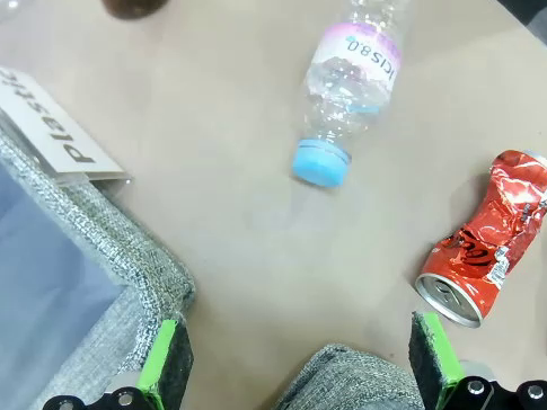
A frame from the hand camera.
Out of the point at (x=342, y=390) and the point at (x=433, y=131), closest to the camera is the point at (x=342, y=390).
The distance between the lens and the point at (x=283, y=128) is 26.9 centimeters.
The image puts the point at (x=504, y=373) at a depth of 26.0 centimeters.
The vector from the point at (x=283, y=128) to the point at (x=88, y=380) has a length of 19.9 centimeters.
As for the point at (x=165, y=123) and the point at (x=88, y=380), the farther away is the point at (x=165, y=123).
Measured point to point, the point at (x=342, y=390) and the point at (x=504, y=373) are 17.3 centimeters apart.
